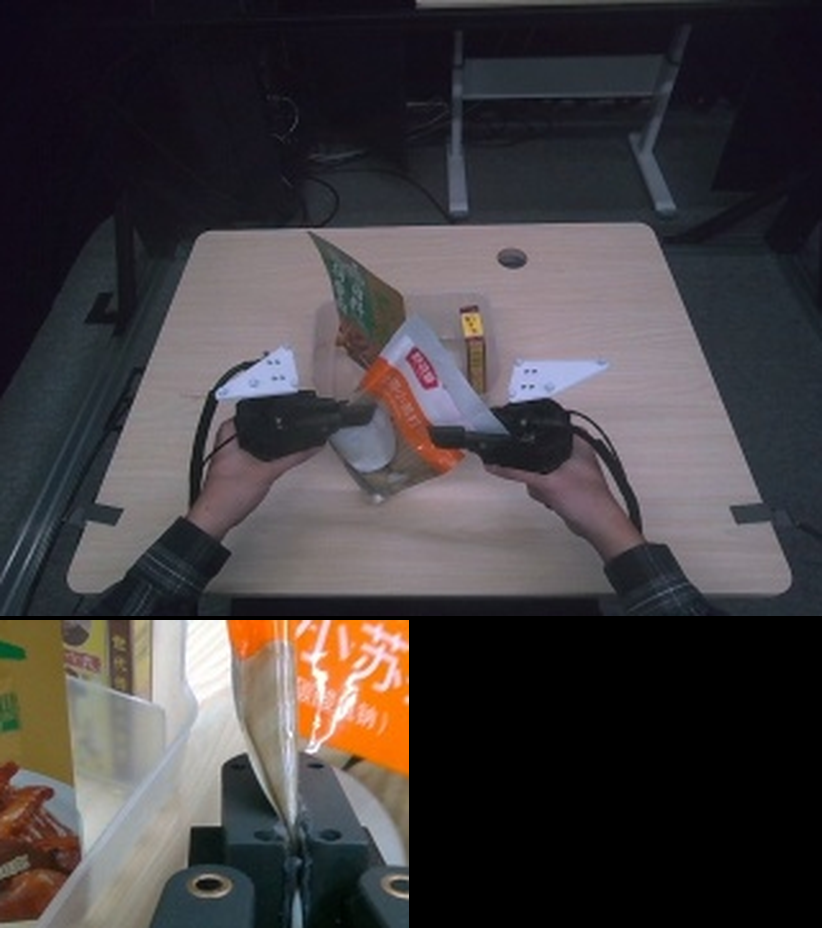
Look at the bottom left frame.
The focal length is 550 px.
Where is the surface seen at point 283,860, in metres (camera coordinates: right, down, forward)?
(0.012, 0.013, 0.081)

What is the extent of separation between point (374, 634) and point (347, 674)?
0.016 m

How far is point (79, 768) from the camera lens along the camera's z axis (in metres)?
0.301

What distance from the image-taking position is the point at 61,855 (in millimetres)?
211

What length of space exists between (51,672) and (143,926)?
0.409 feet

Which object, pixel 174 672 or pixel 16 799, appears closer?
pixel 16 799

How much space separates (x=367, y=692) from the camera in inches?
6.52

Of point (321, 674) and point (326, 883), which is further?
point (321, 674)

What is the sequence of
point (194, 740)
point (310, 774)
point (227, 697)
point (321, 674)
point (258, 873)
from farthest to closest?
point (227, 697)
point (194, 740)
point (321, 674)
point (310, 774)
point (258, 873)

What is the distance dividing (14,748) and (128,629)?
0.086m

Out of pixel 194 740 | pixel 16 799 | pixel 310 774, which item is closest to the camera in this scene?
pixel 310 774

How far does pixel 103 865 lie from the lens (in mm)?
225

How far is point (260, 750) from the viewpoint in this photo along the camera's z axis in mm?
92

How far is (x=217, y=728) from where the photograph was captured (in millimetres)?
346

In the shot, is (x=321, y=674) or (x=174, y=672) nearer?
(x=321, y=674)

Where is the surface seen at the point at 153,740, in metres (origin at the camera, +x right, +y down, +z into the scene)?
(-0.024, -0.016, 0.268)

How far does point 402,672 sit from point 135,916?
15.0cm

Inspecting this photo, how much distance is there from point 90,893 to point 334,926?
0.160m

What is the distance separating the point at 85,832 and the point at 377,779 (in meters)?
0.173

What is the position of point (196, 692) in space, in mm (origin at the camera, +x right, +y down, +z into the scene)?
(-5, -55, 373)

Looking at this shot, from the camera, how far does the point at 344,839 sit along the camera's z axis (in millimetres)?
82

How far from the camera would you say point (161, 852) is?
270 mm

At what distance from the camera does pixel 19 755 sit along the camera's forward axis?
0.176 m
